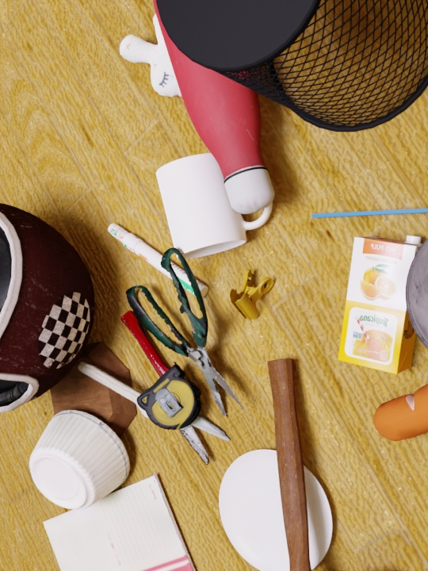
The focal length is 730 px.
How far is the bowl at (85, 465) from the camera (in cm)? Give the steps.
Edges: (29, 459), (129, 459)
Real span parallel to the image plane ≈ 11.8 cm
Span in the image = 129 − 29 = 100 px
Distance = focal length × real span ÷ span in the image = 730 × 11.8 ÷ 100 = 86.1 cm
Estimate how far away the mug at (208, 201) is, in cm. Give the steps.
Edges: (161, 197), (273, 197)
Real span parallel to the image plane ≈ 11.4 cm
Span in the image = 273 − 161 = 112 px
Distance = focal length × real span ÷ span in the image = 730 × 11.4 ÷ 112 = 74.3 cm
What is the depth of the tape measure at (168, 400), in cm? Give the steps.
Edges: (151, 421), (194, 384)
Real span parallel to the image plane ≈ 6.1 cm
Span in the image = √((194 − 151)² + (421 − 384)²) = 57 px
Distance = focal length × real span ÷ span in the image = 730 × 6.1 ÷ 57 = 78.1 cm
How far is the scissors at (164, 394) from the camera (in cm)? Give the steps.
Edges: (128, 311), (208, 463)
Real span parallel to the image plane ≈ 19.4 cm
Span in the image = √((208 − 128)² + (463 − 311)²) = 172 px
Distance = focal length × real span ÷ span in the image = 730 × 19.4 ÷ 172 = 82.3 cm
